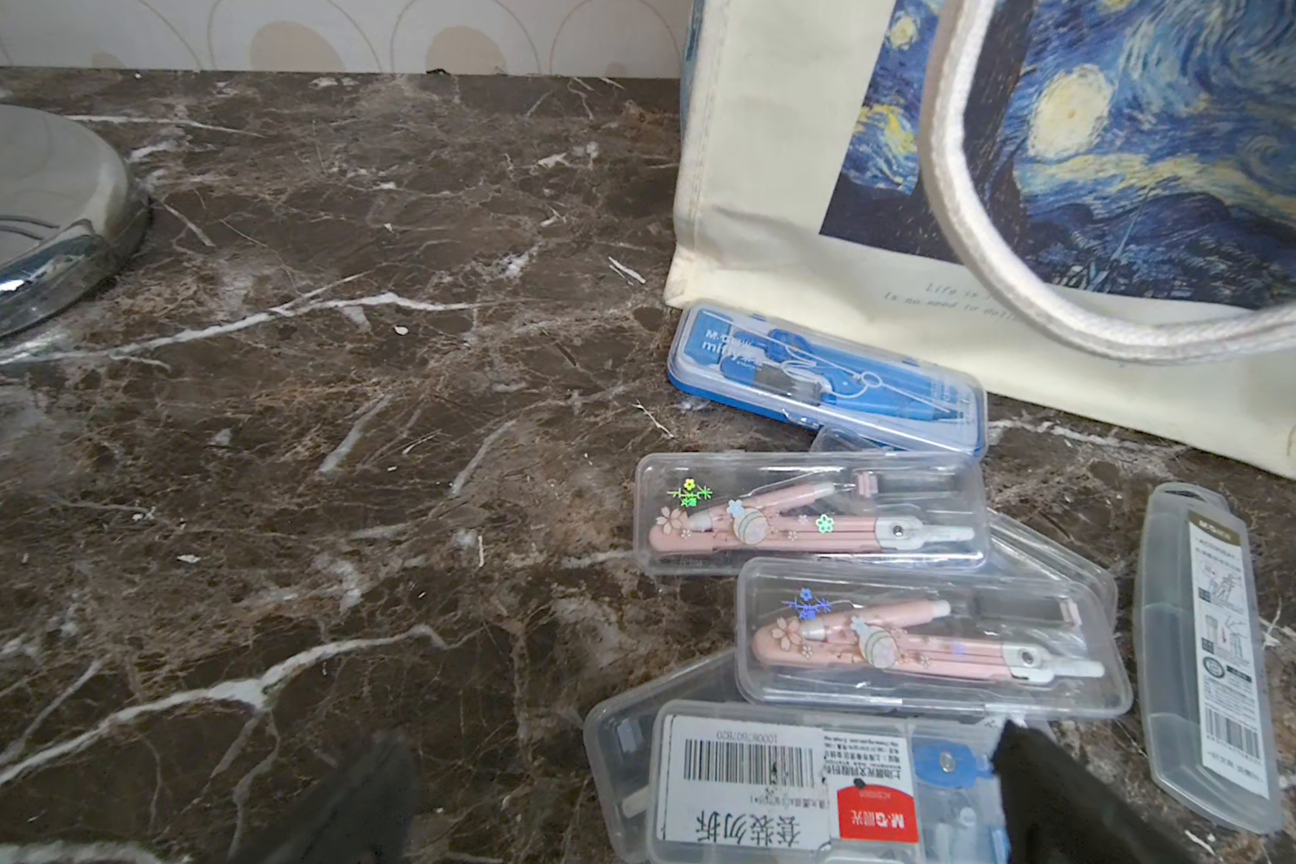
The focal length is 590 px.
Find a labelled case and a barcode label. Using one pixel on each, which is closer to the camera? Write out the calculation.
Labelled case: pixel (723, 507), depth ≈ 23.0 cm
Barcode label: pixel (711, 761), depth ≈ 17.2 cm
Comparison: 17.2 < 23.0
Closer: barcode label
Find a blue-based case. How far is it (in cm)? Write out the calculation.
Pixel: (775, 370)
Edges: (674, 341), (985, 427)
Span in pixels = sqrt((985 - 674)^2 + (427 - 341)^2) = 323 px
Physical span ≈ 15.6 cm
Depth = focal length * physical span / span in pixels = 590 * 15.6 / 323 = 28.5 cm
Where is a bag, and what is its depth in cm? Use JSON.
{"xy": [1251, 101], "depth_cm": 20.8}
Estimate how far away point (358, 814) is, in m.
0.08
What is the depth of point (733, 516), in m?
0.23
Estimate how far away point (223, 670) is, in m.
0.20
